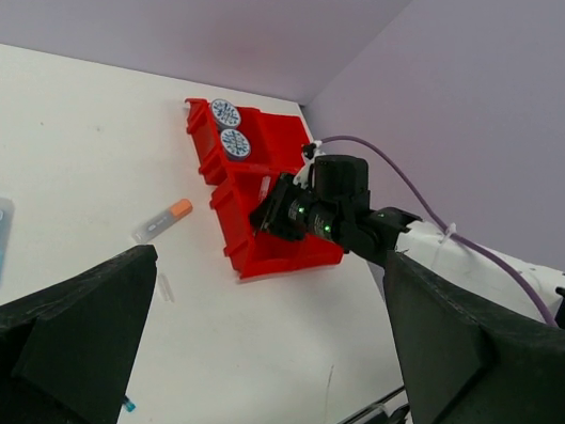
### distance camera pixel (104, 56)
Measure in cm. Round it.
72cm

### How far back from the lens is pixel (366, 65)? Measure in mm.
957mm

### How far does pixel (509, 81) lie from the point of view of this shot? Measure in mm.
742mm

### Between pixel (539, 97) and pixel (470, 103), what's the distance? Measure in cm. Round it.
12cm

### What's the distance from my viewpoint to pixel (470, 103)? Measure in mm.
793mm

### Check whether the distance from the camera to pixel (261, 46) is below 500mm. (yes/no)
no

